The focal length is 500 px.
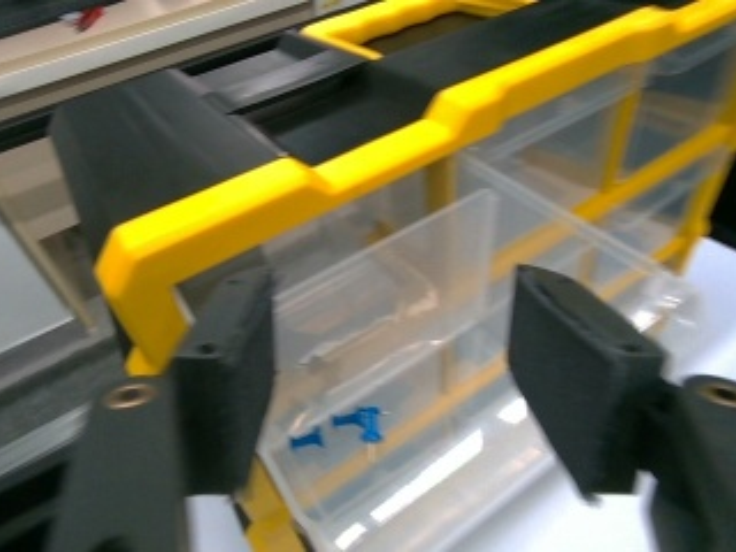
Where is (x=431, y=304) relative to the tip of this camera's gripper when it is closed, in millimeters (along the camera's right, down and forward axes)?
(21, 4, 85)

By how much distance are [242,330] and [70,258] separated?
1.57 meters

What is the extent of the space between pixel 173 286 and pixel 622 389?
0.12 metres

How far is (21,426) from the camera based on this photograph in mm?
1219

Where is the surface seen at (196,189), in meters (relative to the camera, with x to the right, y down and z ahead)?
(-0.055, -0.028, 0.157)

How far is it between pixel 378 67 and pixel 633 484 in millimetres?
189

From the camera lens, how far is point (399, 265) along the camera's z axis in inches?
6.91

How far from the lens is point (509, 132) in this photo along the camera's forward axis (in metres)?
0.20

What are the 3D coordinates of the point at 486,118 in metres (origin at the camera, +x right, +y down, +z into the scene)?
(0.044, -0.059, 0.190)

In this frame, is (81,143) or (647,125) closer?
(81,143)

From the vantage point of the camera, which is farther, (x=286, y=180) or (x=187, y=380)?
(x=286, y=180)

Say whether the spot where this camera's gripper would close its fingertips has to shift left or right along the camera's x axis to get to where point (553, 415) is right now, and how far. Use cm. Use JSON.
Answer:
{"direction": "right", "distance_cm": 2.8}

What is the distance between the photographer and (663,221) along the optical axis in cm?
37.2

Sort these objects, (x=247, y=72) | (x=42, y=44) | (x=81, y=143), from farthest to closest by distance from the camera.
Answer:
(x=42, y=44) > (x=247, y=72) > (x=81, y=143)

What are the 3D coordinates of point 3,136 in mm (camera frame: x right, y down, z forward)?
(-616, -236, 807)

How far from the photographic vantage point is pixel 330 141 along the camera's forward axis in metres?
0.20

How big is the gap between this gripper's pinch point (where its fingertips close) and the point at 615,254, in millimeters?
80

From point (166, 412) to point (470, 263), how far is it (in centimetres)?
15.3

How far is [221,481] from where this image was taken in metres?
0.07

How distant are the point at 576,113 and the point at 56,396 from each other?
1.45 metres

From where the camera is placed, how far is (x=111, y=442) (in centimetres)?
5.8

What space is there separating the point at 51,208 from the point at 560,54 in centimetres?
133.6

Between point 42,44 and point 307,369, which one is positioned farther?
point 42,44

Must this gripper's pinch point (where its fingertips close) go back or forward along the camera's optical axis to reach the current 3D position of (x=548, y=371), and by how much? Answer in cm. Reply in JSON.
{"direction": "back", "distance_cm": 2.7}

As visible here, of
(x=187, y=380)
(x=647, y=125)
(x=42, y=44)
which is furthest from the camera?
(x=42, y=44)

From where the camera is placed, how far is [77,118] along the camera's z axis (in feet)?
0.71

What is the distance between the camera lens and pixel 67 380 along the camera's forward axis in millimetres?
1312
